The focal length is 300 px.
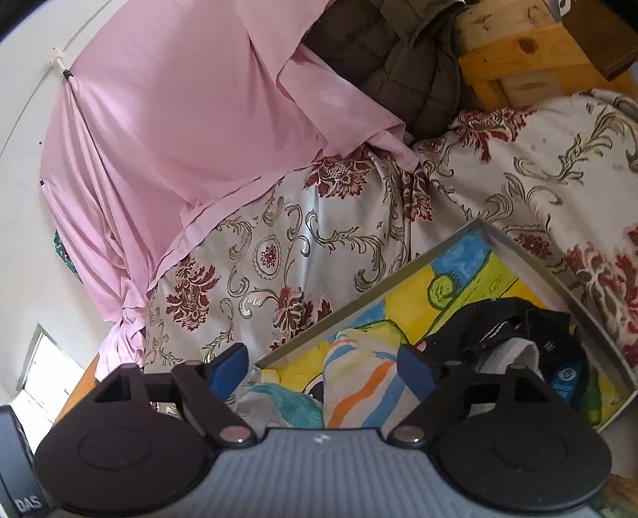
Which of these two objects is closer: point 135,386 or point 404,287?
point 135,386

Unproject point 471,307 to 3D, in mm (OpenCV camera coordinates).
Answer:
(104, 22, 189)

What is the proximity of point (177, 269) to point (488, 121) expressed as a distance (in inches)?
25.69

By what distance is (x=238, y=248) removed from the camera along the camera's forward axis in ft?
1.77

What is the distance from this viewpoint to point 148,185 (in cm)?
77.8

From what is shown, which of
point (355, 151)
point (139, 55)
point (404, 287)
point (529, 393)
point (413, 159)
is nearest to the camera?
point (529, 393)

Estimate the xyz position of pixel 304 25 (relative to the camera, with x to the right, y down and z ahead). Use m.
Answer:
(-0.036, -0.496, 0.425)

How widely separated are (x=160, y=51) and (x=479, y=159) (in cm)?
101.0

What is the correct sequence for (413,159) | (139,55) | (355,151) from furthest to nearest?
(139,55) → (355,151) → (413,159)

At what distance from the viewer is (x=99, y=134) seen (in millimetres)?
713

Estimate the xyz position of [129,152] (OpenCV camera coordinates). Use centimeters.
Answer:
(-62.1, -39.9, 73.7)

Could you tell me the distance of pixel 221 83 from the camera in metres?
0.71

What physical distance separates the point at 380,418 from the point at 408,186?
0.40 m

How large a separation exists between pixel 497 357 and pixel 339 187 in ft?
1.30

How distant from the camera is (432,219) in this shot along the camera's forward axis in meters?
0.40

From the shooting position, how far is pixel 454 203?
382 mm

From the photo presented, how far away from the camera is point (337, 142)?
0.54m

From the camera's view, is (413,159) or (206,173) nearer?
(413,159)

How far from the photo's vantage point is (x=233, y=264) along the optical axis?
0.53 meters

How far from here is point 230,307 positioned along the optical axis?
0.48 meters

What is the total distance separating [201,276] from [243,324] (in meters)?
0.17

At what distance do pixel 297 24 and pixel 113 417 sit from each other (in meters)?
0.66
